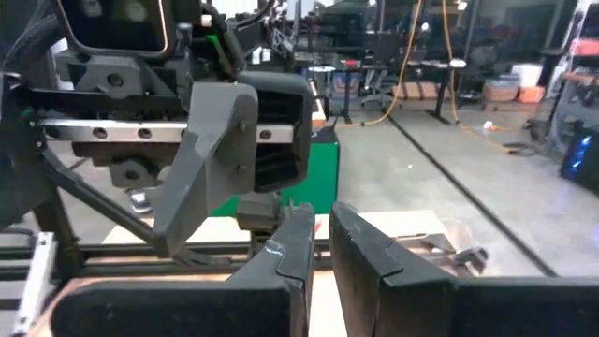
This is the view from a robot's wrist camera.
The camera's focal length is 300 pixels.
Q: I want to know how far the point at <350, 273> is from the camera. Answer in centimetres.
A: 8.0 centimetres
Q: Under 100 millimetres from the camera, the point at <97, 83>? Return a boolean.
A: False
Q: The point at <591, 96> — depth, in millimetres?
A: 2837 millimetres
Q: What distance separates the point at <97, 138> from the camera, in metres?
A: 0.144 metres
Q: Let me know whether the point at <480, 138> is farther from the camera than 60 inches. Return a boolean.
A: True
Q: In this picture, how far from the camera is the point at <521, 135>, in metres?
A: 3.748 metres
